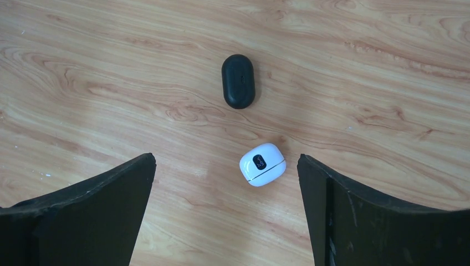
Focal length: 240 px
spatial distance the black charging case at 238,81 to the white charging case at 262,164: 10.3 centimeters
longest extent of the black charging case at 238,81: 6.7 centimeters
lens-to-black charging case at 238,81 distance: 28.7 centimeters
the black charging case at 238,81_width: 4.0 centimeters
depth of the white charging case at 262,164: 28.6 centimeters
